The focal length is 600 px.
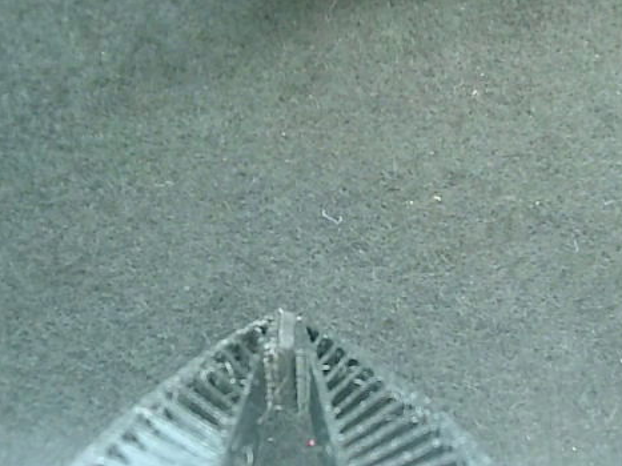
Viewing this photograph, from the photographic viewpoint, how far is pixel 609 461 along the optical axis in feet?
0.456

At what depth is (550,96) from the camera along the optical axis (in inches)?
5.78

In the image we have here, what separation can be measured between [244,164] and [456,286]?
0.059m

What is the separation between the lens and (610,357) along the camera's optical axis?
141 mm

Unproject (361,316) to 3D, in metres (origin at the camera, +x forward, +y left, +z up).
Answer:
(0.145, -0.012, -0.020)

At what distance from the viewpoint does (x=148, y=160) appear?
151 millimetres

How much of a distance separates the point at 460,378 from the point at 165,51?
0.108 metres

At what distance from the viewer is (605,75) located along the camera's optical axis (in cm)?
14.7

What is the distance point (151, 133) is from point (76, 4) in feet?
0.128

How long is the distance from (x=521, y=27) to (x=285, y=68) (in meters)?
0.058

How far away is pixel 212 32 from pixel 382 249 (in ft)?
0.227

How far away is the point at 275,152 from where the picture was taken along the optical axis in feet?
0.489

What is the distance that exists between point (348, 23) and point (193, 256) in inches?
2.73

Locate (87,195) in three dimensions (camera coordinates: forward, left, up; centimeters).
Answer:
(15.1, 5.6, 0.9)

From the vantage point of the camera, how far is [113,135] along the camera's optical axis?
152 mm

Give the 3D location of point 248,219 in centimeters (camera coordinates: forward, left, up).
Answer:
(14.8, 1.5, 0.3)

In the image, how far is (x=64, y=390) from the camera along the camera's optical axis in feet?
0.481

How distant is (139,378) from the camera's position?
5.74 inches
